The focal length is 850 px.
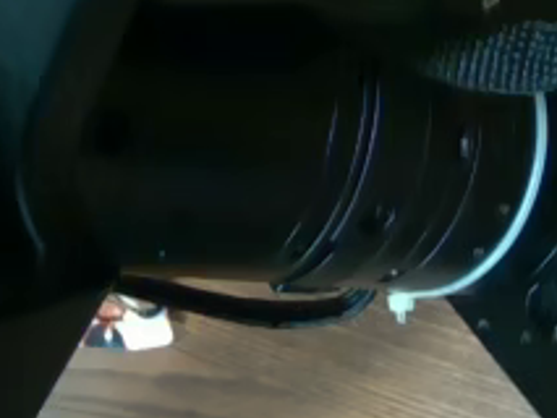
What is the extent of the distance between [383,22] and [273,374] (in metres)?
0.275

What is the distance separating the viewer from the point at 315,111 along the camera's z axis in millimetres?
122

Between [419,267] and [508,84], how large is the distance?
3.5cm

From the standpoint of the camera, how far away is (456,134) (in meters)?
0.136

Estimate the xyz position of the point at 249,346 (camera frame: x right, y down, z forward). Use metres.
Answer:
(-0.011, 0.060, 0.369)

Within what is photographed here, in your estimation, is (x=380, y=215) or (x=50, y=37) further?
(x=380, y=215)

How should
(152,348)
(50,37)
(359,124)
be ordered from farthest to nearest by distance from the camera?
(152,348) → (359,124) → (50,37)

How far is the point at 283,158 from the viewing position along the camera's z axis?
12.0cm

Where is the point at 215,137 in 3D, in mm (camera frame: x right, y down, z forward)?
(-8, -9, 114)

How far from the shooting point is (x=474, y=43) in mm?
134

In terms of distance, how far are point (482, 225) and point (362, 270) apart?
0.077ft

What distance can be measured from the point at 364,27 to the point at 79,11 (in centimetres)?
3.9

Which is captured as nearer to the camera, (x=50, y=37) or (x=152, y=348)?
(x=50, y=37)

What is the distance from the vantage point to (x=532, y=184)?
0.485ft

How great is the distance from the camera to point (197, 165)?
0.113 m

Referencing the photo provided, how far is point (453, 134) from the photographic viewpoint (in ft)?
0.445

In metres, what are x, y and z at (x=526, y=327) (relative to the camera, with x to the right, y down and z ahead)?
(0.051, 0.025, 0.170)

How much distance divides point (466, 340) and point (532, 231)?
15.9 cm

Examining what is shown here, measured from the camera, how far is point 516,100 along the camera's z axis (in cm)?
14.4

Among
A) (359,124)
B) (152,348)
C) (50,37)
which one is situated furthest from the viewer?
(152,348)

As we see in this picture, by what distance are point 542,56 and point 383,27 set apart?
46 millimetres

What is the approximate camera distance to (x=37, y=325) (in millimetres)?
91
